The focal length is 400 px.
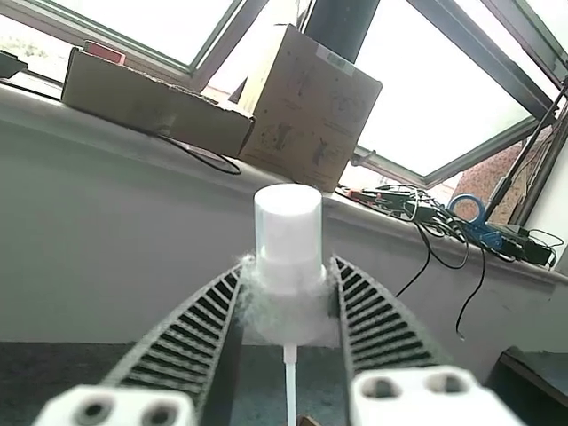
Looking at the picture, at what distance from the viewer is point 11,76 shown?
0.357 meters

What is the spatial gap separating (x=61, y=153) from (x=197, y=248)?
7.68 inches

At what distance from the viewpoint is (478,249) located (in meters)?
0.850

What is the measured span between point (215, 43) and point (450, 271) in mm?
649

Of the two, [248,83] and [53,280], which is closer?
[53,280]

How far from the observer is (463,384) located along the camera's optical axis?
0.076 m

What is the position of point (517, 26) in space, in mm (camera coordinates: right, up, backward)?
(438, 351, -751)

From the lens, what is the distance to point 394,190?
0.805 meters

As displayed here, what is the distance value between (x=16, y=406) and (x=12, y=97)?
0.283 meters

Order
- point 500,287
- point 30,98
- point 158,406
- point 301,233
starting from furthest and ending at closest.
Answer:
point 500,287
point 30,98
point 301,233
point 158,406

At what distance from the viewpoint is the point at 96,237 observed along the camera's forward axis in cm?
45.4

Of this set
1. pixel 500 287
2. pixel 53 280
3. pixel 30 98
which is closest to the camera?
pixel 30 98

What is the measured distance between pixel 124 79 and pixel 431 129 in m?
0.886

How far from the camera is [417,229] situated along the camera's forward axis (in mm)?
723

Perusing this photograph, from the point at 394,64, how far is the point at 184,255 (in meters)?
0.607

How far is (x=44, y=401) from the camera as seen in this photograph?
1.295 ft

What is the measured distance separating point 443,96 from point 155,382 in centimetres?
99.3

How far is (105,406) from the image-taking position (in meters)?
0.074

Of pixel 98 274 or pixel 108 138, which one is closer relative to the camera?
pixel 108 138

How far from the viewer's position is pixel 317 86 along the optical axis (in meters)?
0.539

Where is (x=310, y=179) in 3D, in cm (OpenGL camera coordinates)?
(3.8, 4.9, -59.2)

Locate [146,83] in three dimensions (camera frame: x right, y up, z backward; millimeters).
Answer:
(-131, 123, -384)

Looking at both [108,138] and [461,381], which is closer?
[461,381]
